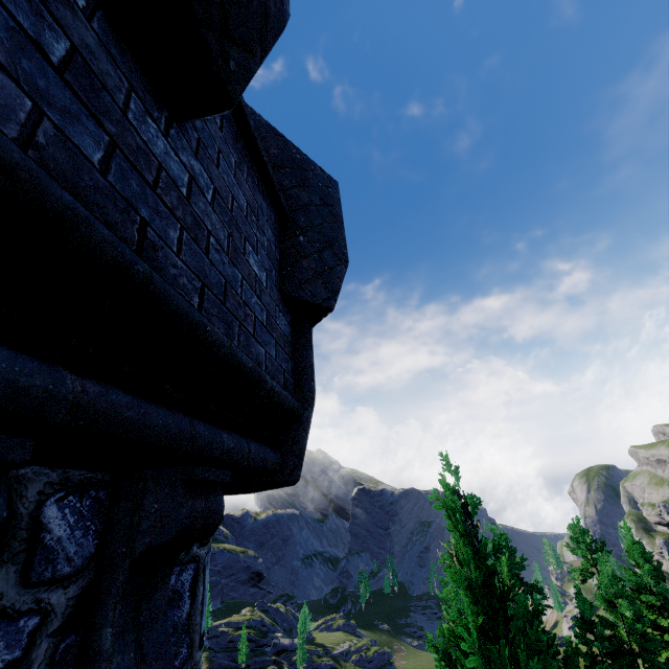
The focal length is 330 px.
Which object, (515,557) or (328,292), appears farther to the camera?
(515,557)

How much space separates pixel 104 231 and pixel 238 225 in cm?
118

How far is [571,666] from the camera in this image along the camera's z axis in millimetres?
4168

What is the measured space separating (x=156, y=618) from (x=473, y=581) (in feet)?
16.4

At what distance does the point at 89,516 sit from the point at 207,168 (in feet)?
5.31

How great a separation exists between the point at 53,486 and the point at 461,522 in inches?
217

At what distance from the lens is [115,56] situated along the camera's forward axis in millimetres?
1111

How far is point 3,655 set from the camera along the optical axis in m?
0.97

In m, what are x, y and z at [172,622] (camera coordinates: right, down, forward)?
(-0.80, 1.42, 1.65)

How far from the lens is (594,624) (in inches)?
932

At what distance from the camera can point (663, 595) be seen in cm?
2633

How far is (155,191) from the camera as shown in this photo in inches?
47.9

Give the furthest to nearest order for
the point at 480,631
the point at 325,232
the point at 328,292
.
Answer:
the point at 480,631
the point at 325,232
the point at 328,292

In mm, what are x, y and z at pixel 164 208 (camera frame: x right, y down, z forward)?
(-639, -474, 1259)

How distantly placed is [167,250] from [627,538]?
42367 millimetres

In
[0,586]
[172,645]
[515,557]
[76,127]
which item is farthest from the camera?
[515,557]

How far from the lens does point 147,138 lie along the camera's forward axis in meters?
1.22

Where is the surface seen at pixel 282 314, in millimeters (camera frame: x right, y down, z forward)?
(-408, -161, 2637)

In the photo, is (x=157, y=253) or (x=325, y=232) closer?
(x=157, y=253)

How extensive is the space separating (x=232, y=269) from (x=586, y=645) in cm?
3542

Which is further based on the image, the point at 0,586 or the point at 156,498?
the point at 156,498

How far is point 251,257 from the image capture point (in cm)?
212

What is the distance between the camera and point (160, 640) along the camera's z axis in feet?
4.46
